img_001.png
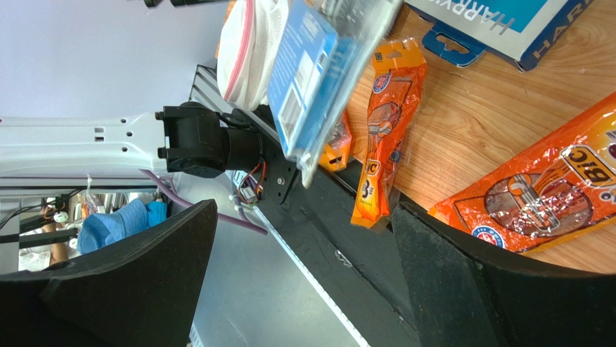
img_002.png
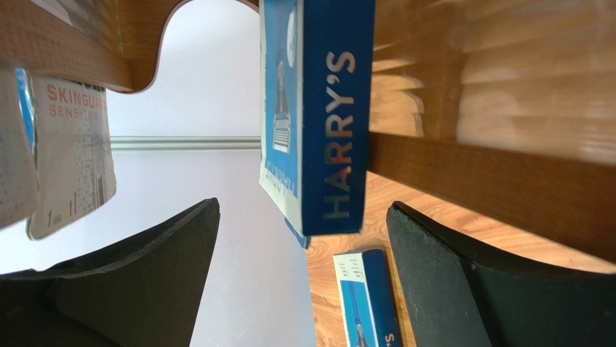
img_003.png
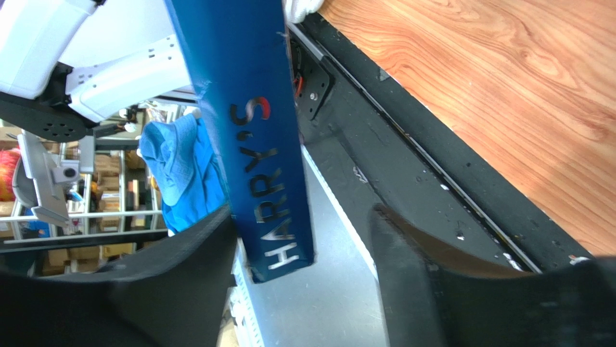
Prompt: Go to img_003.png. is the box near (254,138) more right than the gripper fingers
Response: No

